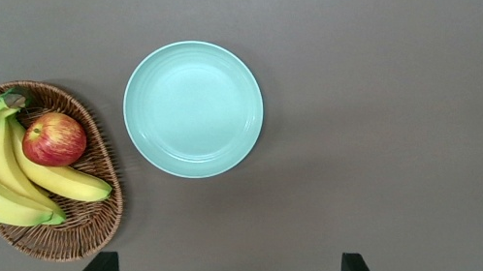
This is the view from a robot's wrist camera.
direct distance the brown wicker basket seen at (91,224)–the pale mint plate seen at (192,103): 245 millimeters
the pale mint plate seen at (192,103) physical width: 194 millimeters
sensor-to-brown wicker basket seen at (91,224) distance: 571 millimeters
